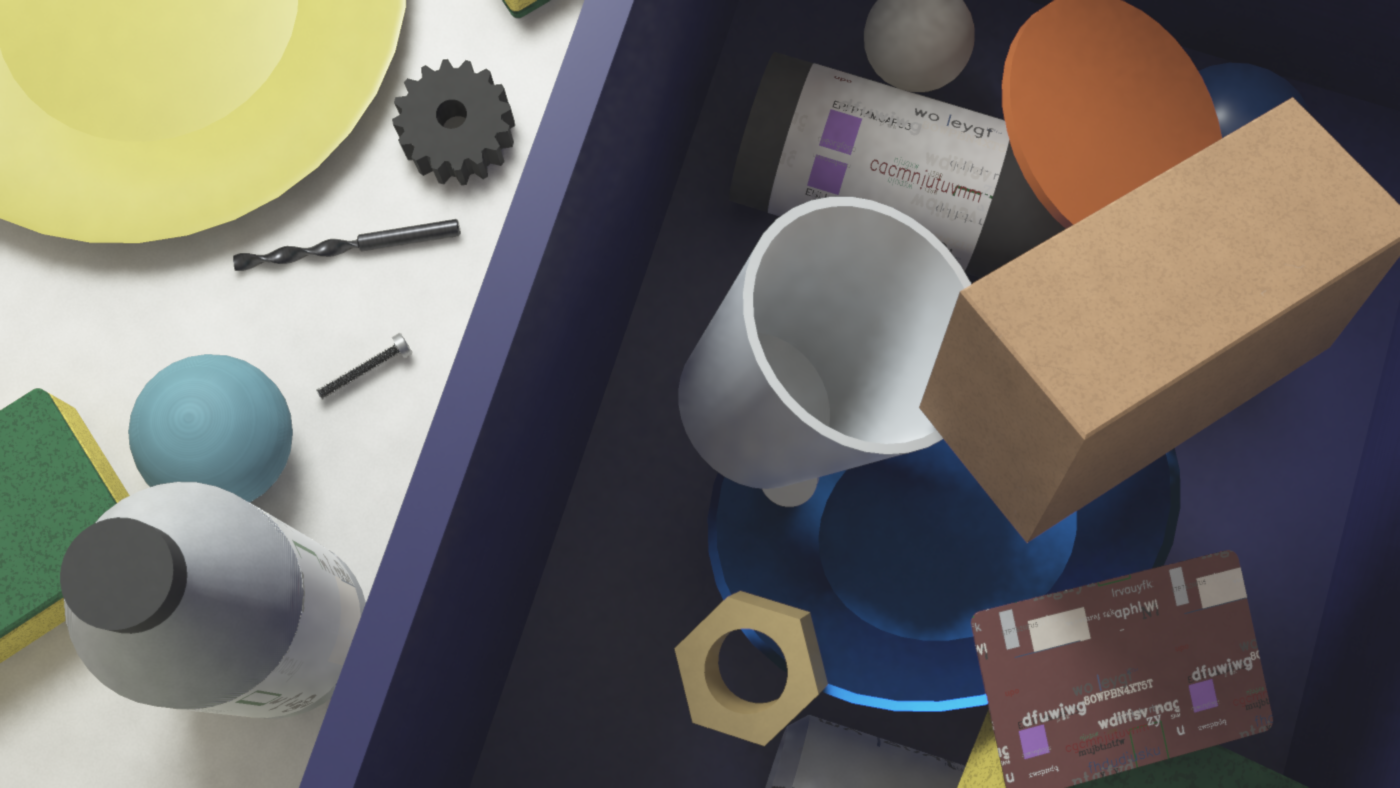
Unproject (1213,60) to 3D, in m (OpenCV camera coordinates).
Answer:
(0.201, -0.131, 0.674)

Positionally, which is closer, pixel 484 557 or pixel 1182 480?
pixel 484 557

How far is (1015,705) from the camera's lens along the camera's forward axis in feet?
1.594

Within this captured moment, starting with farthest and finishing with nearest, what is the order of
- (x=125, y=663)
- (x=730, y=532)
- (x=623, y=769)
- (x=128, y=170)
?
(x=128, y=170), (x=623, y=769), (x=730, y=532), (x=125, y=663)

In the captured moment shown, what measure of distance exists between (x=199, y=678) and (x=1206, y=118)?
0.384 m

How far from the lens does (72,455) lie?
2.000ft

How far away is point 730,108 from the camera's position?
67.0 cm

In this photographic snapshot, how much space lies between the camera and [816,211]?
1.643 ft

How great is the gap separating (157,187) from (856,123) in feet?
0.872

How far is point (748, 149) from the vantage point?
0.612 metres

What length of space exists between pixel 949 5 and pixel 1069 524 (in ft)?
0.626

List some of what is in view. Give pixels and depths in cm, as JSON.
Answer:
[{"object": "gear", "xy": [444, 104], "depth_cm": 65.8}]

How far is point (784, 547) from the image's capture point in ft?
1.865

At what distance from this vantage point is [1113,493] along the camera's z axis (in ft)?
1.787

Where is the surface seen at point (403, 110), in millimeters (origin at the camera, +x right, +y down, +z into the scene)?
(-113, -108, 654)

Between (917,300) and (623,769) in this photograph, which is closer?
(917,300)

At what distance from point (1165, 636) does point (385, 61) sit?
0.360 meters

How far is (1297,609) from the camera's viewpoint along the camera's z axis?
629 mm
